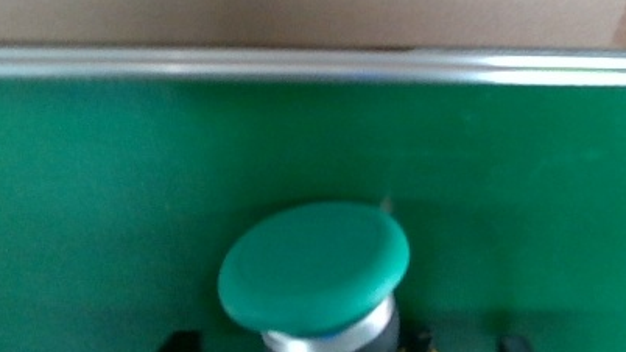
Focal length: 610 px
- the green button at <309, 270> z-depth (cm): 13.0
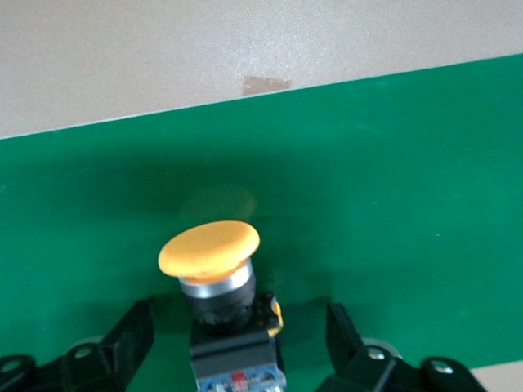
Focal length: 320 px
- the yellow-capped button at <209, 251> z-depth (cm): 12.1
